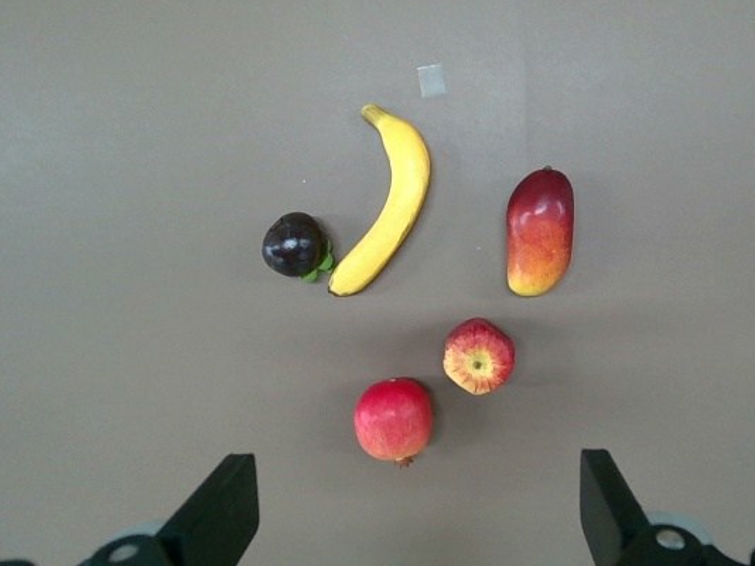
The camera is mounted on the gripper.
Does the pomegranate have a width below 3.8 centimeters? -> no
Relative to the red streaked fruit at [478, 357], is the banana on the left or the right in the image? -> left
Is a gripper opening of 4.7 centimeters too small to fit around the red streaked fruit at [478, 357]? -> yes
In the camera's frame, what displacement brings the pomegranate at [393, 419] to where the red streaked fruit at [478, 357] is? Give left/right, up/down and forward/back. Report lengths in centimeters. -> 8.0 to the right, then 6.0 up, then 0.5 back
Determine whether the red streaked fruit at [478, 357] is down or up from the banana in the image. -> down
